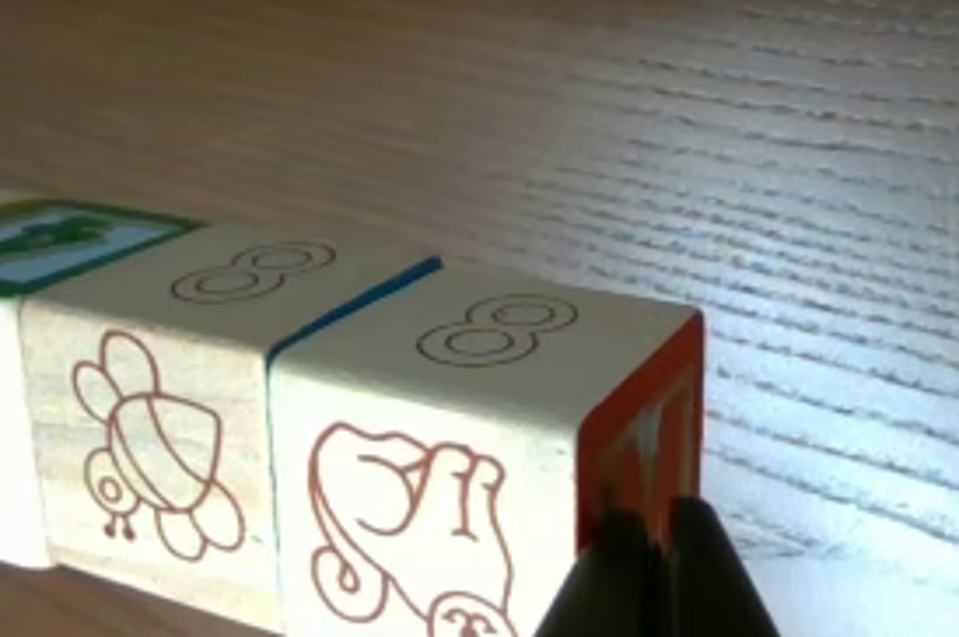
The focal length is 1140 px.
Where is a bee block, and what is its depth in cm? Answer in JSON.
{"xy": [152, 337], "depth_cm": 10.5}
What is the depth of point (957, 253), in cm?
19.1
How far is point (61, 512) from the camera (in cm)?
11.4
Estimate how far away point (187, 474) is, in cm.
10.6
